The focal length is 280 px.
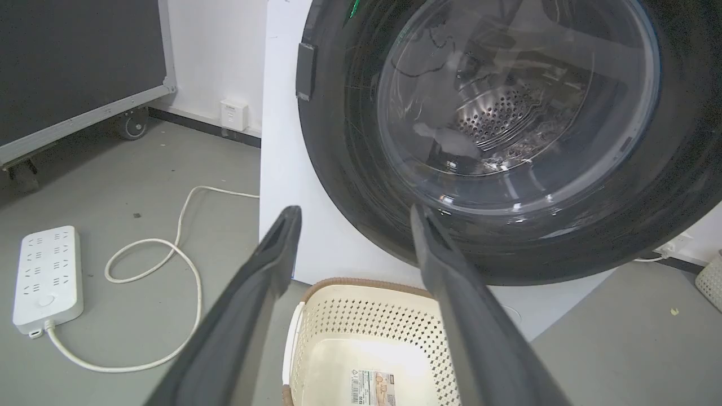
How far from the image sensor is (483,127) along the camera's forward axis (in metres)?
0.40

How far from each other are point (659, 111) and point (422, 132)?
266mm

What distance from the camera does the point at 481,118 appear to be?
1.278 feet

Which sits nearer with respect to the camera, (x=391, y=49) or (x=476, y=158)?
(x=391, y=49)

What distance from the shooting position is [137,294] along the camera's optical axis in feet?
1.78

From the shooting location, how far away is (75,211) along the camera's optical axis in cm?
67.9

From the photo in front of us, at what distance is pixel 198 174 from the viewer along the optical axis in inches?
35.07

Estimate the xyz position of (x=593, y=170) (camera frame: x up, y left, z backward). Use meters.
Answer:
(0.036, -0.305, -0.346)

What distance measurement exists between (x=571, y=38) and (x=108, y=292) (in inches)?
34.22

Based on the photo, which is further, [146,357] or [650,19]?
[146,357]

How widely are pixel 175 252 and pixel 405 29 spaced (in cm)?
66.7

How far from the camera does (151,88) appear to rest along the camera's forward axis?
0.92 metres

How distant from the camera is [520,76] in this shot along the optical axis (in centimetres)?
34.9

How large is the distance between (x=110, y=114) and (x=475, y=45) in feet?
3.31

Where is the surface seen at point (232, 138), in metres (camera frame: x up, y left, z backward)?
(0.236, 0.503, -1.098)

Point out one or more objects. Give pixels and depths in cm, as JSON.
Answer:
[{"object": "black wheeled case", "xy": [79, 56], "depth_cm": 66.1}, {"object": "door", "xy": [350, 168], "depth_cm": 38.9}, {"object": "steel drum", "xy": [502, 110], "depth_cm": 37.8}]

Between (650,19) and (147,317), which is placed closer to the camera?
(650,19)

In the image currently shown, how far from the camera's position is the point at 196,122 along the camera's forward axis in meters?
1.09
